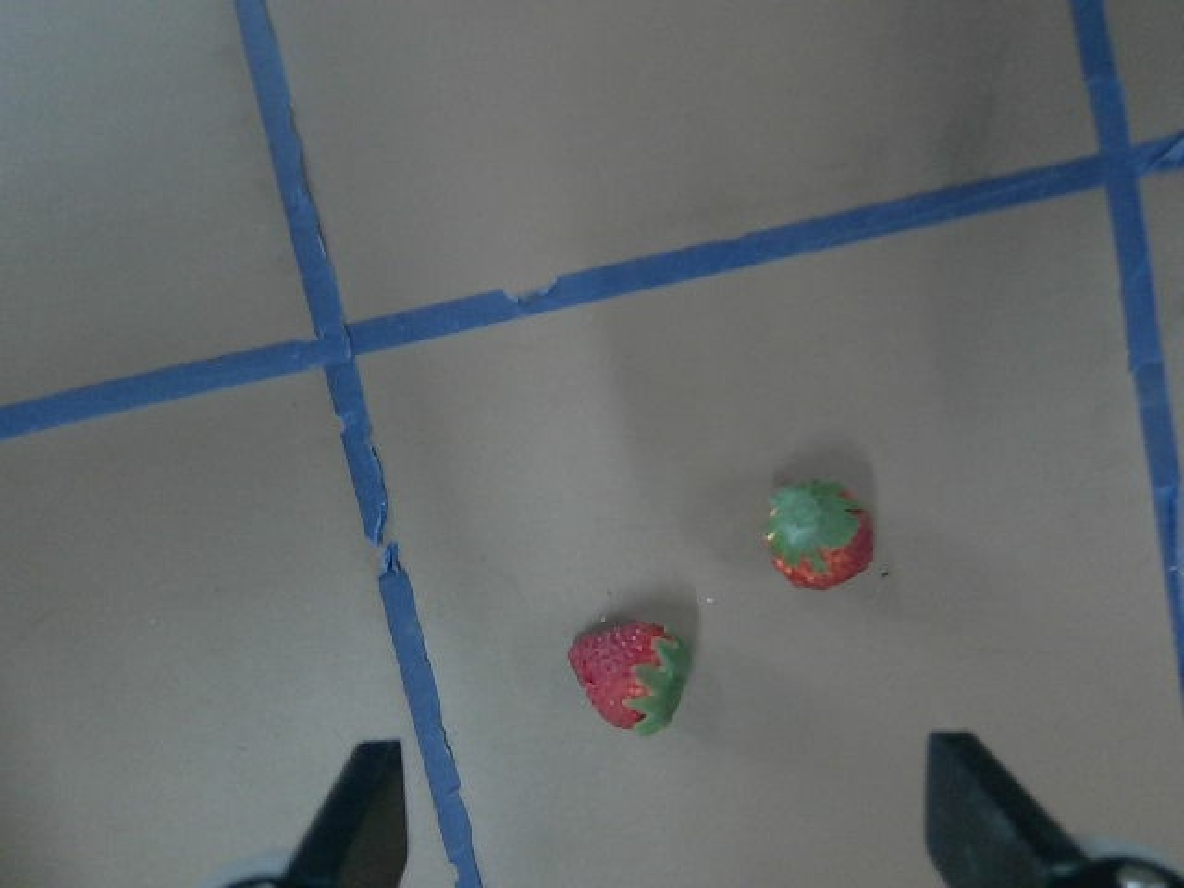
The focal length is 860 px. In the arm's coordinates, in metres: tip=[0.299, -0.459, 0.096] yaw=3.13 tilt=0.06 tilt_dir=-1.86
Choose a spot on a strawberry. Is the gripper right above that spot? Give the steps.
Strawberry: pixel (631, 666)
Going straight down, the gripper lands at: (634, 626)
Offset right in the image ≈ -0.001 m
Offset up in the image ≈ -0.010 m
Image right, in the arm's axes = (cos(yaw), sin(yaw)) = (cos(3.13), sin(3.13)) = (-1.000, 0.012)
Image up, in the arm's axes = (-sin(yaw), cos(yaw)) = (-0.012, -1.000)
Move = offset right × image right + offset up × image up = -0.001 × (-1.000, 0.012) + (-0.010) × (-0.012, -1.000) = (0.001, 0.010) m
Goal = tip + move = (0.299, -0.459) + (0.001, 0.010) = (0.300, -0.449) m
Distance to move = √(0.001² + 0.010²) = 0.010 m
Lined up (within 0.02 m)? 0.010 < 0.02, so yes
